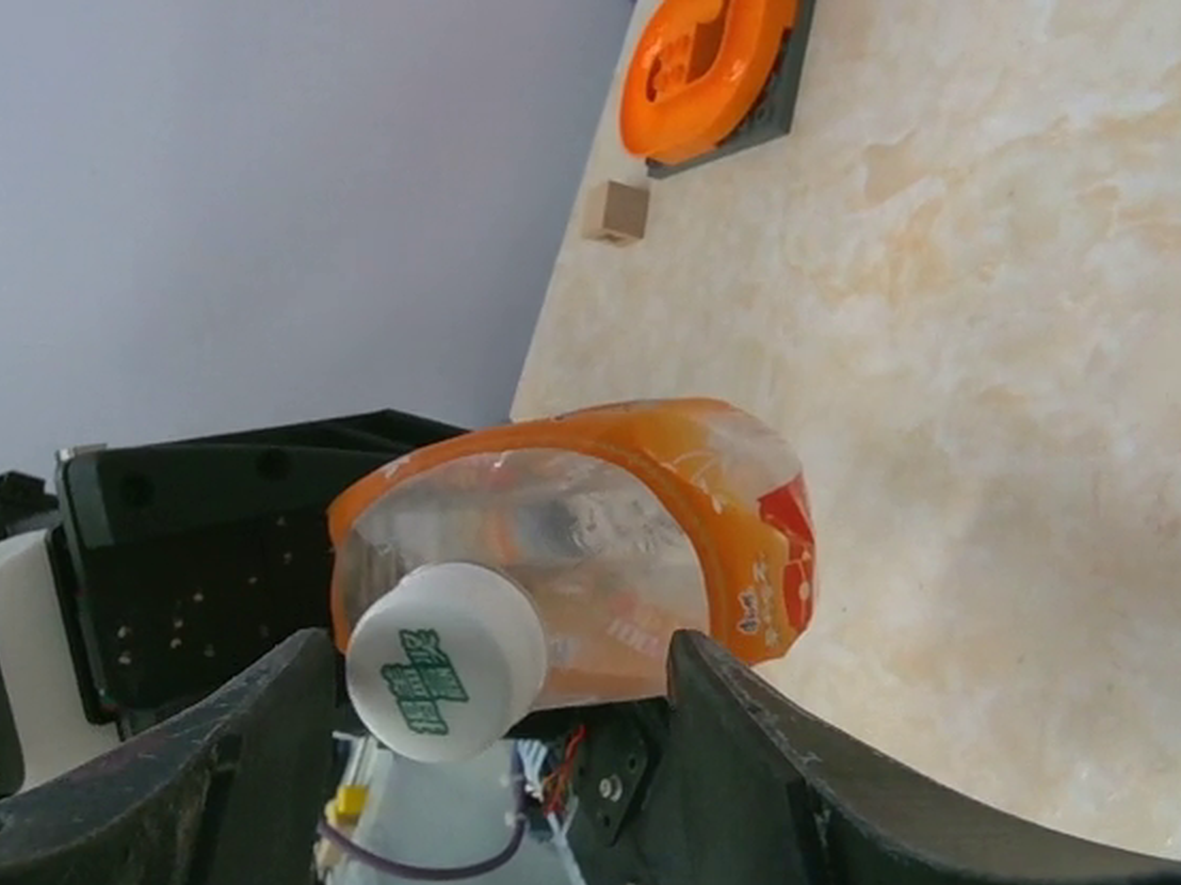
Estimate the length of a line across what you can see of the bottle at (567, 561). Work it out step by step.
Physical size ~ 5.9 cm
Edges: (523, 425), (613, 701)
Size in pixels = sqrt((613 - 523)**2 + (701 - 425)**2) = 290 px
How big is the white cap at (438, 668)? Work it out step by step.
Physical size ~ 3.3 cm
Edges: (374, 734), (518, 589)
Size in pixels = sqrt((518 - 374)**2 + (734 - 589)**2) = 204 px
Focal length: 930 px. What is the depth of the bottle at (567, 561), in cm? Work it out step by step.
Depth = focal length * physical size / size in pixels = 930 * 5.9 / 290 = 18.9 cm
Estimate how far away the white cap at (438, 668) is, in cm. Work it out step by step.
Depth = focal length * physical size / size in pixels = 930 * 3.3 / 204 = 15.0 cm
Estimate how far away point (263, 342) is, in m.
0.719
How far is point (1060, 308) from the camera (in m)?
0.303
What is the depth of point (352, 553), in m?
0.200
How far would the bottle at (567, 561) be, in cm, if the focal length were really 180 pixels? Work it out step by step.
Depth = focal length * physical size / size in pixels = 180 * 5.9 / 290 = 3.7 cm
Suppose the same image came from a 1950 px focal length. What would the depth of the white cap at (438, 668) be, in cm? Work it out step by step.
Depth = focal length * physical size / size in pixels = 1950 * 3.3 / 204 = 31.5 cm
